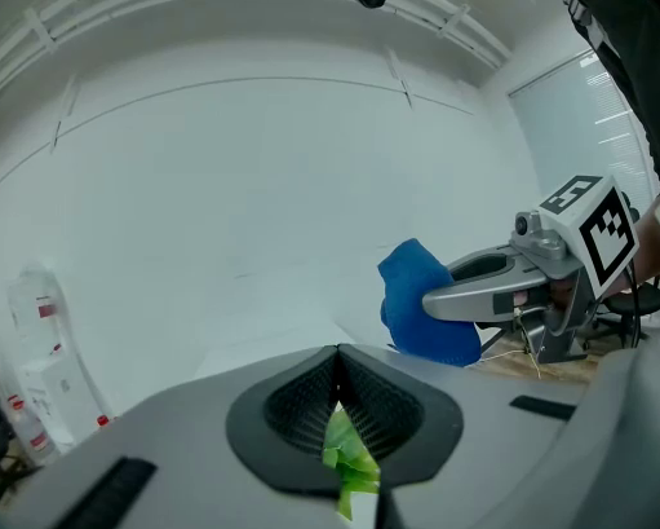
- What's the z-distance of the spot at (420, 127) from the camera?
- About 1156 mm from the camera.
- How far is the spot at (262, 276) from me, looking through this camera?
- The depth is 896 mm.
- Tell me the distance from the viewpoint to the spot at (424, 122).
- The spot at (424, 122) sits about 1169 mm away.
- Could you work out the distance between the spot at (376, 177) and the spot at (406, 145)?
- My estimate is 376 mm.
- Is the spot at (302, 261) or the spot at (406, 145) the nearer one?
- The spot at (302, 261) is nearer the lens.
